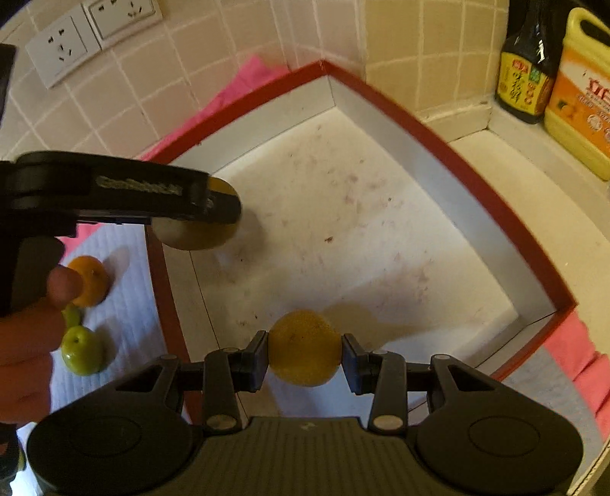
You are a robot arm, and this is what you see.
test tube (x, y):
not in the image
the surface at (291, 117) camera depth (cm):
27.0
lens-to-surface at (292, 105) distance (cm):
25.9
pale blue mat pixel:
(133, 305)
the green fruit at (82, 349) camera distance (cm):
19.7
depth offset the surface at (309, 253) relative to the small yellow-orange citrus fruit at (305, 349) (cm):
10.6
